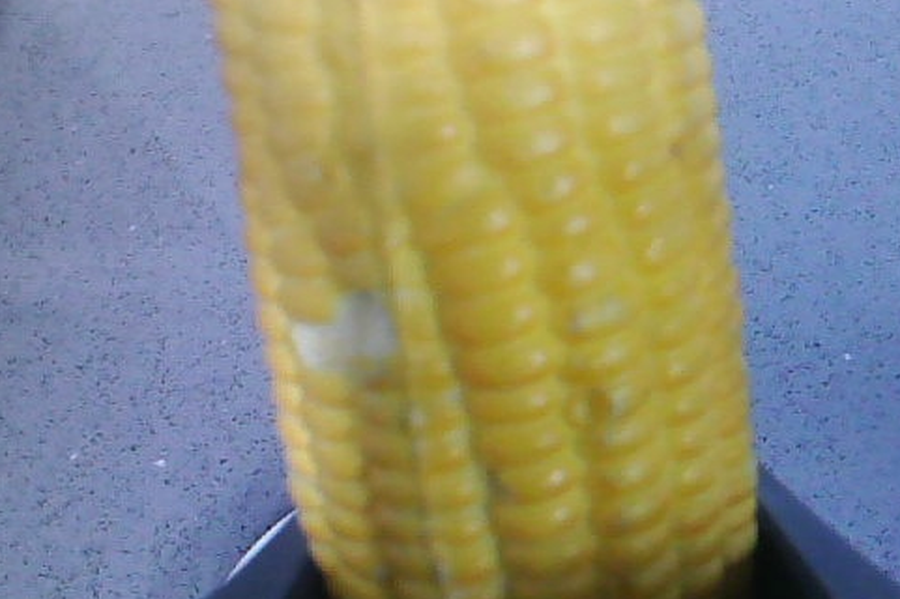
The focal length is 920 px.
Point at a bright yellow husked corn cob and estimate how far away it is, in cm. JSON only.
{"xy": [468, 73], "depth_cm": 7.7}
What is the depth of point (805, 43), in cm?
52.7
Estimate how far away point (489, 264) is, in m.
0.08
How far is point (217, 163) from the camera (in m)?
0.50
